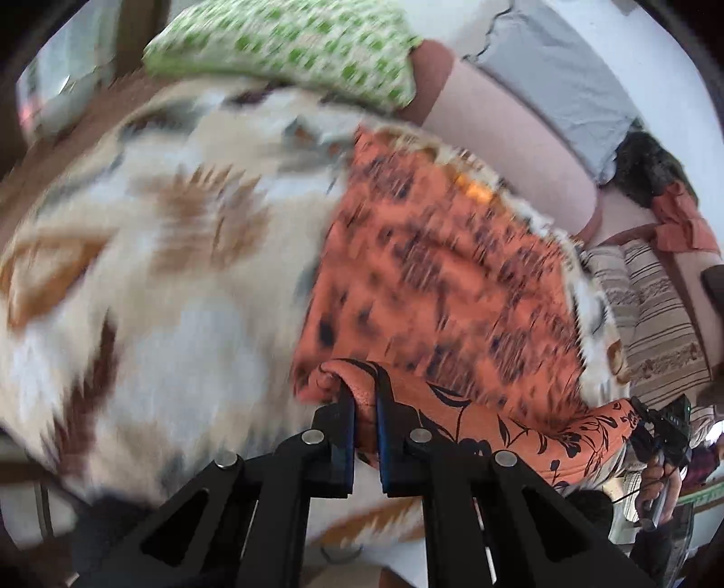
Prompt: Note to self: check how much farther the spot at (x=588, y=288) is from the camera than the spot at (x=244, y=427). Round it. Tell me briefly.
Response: Something like 43 cm.

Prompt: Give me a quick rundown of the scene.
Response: A wide-angle view looks down on a bed or couch with a leaf-print cover, with an orange-red cloth with a dark floral pattern laid across it. Pillows and cushions line the far side and the right. Black gripper fingers come in from the bottom, and another black device is held by a hand at the right edge.

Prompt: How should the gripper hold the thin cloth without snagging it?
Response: Pinch a folded edge gently and lift slowly so the fabric doesn't catch or stretch.

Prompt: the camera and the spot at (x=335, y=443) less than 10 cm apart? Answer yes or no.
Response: Yes.

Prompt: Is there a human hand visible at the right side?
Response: Yes, a hand is visible near the right edge.

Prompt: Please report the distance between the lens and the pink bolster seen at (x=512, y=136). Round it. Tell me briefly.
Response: It's roughly 54 cm from the lens.

